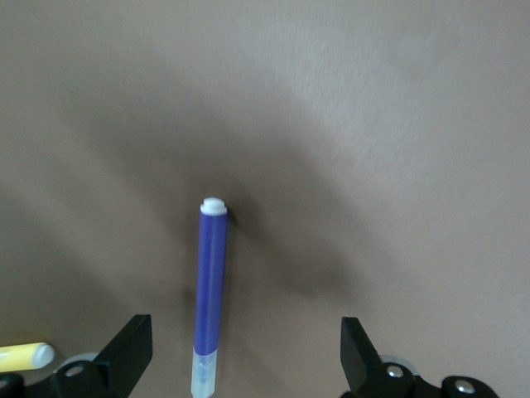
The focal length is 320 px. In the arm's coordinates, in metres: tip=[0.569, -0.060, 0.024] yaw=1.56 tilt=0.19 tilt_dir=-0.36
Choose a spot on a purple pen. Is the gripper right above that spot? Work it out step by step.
Purple pen: at (210, 290)
Spot straight below the gripper: (254, 289)
Error right in the picture ≈ -0.024 m
Error up in the picture ≈ 0.005 m
Picture right, in the arm's axes = (cos(yaw), sin(yaw)) = (cos(1.56), sin(1.56)) = (0.011, 1.000)
Picture up, in the arm's axes = (-sin(yaw), cos(yaw)) = (-1.000, 0.011)
Move = error right * picture right + error up * picture up = -0.024 * (0.011, 1.000) + 0.005 * (-1.000, 0.011) = (-0.005, -0.024) m
Target = tip + move = (0.569, -0.060) + (-0.005, -0.024) = (0.564, -0.084) m
Distance to move = sqrt((-0.005)^2 + (-0.024)^2) = 0.025 m
Lined up (within 0.02 m)? 0.025 >= 0.02, so no
